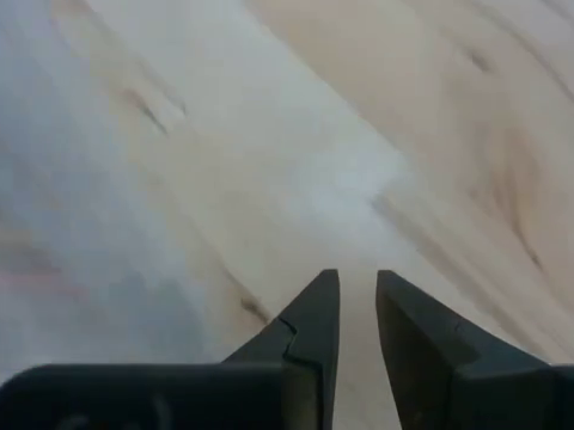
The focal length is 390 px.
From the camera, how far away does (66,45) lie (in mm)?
160

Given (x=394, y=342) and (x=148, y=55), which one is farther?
(x=148, y=55)

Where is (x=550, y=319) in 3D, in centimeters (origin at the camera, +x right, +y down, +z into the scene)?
(8.4, 3.3, 11.6)

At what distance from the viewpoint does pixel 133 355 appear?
5.23 inches

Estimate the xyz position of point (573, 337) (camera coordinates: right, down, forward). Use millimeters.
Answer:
(91, 39, 114)

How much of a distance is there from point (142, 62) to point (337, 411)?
0.469 feet

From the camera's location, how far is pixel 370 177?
13.3cm

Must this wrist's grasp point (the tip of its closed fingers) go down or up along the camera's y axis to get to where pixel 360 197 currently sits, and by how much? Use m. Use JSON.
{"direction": "up", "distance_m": 0.026}

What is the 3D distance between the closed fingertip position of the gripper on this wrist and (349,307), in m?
0.021

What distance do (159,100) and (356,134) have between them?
0.074 metres

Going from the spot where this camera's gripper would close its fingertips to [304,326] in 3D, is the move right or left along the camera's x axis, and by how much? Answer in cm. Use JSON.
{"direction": "left", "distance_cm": 1.7}

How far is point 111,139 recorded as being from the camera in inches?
5.87

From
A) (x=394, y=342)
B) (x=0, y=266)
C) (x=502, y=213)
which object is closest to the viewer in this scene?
(x=394, y=342)

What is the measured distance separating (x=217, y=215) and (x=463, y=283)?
8.6 cm

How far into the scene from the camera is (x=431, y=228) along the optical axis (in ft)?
0.416

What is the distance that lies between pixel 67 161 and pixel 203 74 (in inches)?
2.34

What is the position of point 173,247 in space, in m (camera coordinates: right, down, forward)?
(-0.039, 0.011, 0.138)

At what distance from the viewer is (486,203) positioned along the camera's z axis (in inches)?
4.96

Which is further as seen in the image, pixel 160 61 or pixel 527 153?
pixel 160 61

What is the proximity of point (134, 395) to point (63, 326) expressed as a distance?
0.120 m

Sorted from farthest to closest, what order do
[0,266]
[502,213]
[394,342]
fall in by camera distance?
[0,266], [502,213], [394,342]

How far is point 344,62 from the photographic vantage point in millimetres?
142

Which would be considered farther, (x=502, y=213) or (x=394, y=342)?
(x=502, y=213)

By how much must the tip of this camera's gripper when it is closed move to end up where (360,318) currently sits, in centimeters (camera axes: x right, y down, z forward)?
(0.4, 1.4, 1.7)

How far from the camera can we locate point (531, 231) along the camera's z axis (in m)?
0.122

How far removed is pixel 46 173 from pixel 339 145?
108 mm

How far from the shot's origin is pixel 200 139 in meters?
0.144
